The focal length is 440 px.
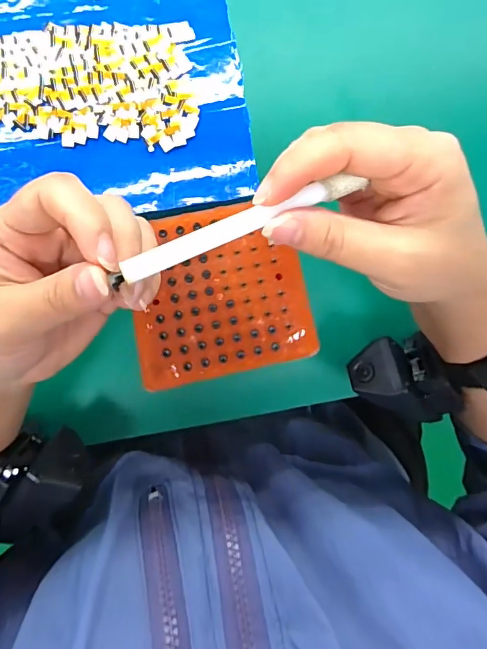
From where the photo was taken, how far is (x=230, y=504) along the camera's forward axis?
269mm

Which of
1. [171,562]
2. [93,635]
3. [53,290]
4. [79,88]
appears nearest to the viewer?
[53,290]

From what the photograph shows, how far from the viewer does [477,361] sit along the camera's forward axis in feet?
0.78

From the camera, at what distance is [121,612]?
0.747ft

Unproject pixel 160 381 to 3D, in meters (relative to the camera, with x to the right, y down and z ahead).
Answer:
(-0.041, 0.023, 0.227)

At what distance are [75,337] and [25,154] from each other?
0.16m

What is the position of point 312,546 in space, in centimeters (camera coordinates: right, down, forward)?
(3.6, 10.9, 26.6)

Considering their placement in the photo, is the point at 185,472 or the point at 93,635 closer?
the point at 93,635

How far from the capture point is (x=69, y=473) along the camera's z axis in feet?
0.86

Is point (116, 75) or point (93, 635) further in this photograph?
point (116, 75)

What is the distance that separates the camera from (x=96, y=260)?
0.483ft

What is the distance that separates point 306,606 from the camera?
0.24m

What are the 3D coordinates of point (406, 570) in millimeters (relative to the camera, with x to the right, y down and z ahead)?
(75, 107, 238)

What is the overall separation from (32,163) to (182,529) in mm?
243

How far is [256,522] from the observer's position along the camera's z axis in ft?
0.86

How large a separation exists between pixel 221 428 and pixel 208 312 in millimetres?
143

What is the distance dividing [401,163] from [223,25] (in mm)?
219

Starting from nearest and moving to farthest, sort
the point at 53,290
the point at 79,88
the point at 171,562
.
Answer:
the point at 53,290 < the point at 171,562 < the point at 79,88

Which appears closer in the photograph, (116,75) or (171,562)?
(171,562)

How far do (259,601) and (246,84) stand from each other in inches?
11.91

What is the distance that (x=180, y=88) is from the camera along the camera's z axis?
28.1 cm

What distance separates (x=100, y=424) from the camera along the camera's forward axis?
30.1cm

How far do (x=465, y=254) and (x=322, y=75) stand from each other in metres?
0.21
